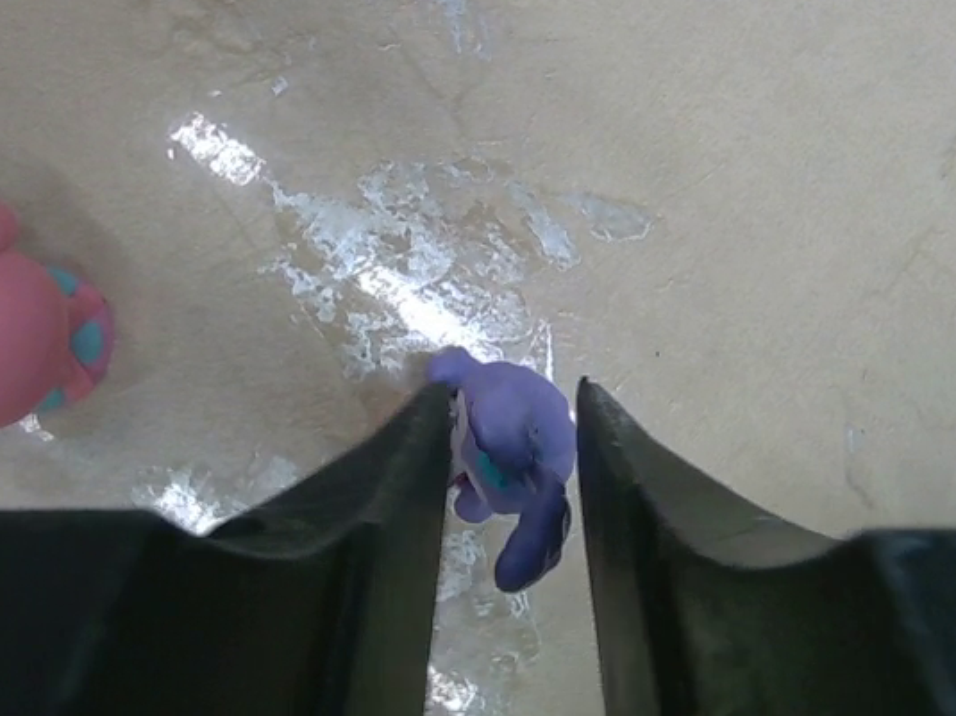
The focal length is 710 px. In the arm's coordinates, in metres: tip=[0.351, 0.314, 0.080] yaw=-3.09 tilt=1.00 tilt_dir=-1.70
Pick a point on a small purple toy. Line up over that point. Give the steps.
Small purple toy: pixel (513, 434)
Where the gripper would land: (506, 396)
Error right in the image: about 0.002 m
Error up in the image: about -0.008 m
Image right, in the arm's axes = (cos(yaw), sin(yaw)) = (cos(-3.09), sin(-3.09)) = (-0.999, -0.052)
Image up, in the arm's axes = (-sin(yaw), cos(yaw)) = (0.052, -0.999)
Move = error right * image right + error up * image up = 0.002 * (-0.999, -0.052) + (-0.008) * (0.052, -0.999) = (-0.002, 0.008) m
Goal = tip + move = (0.351, 0.314) + (-0.002, 0.008) = (0.349, 0.322) m
Length of the move = sqrt((-0.002)^2 + 0.008^2) = 0.008 m
Lined up to begin with (within 0.02 m)? 0.008 < 0.02, so yes
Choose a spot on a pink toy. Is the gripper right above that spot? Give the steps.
Pink toy: pixel (6, 341)
Where the gripper would land: (506, 396)
Error right in the image: about -0.101 m
Error up in the image: about 0.011 m
Image right, in the arm's axes = (cos(yaw), sin(yaw)) = (cos(-3.09), sin(-3.09)) = (-0.999, -0.052)
Image up, in the arm's axes = (-sin(yaw), cos(yaw)) = (0.052, -0.999)
Move = error right * image right + error up * image up = -0.101 * (-0.999, -0.052) + 0.011 * (0.052, -0.999) = (0.101, -0.006) m
Goal = tip + move = (0.351, 0.314) + (0.101, -0.006) = (0.452, 0.308) m
Length of the move = sqrt(0.101^2 + (-0.006)^2) = 0.101 m
Lined up (within 0.02 m)? 0.101 >= 0.02, so no
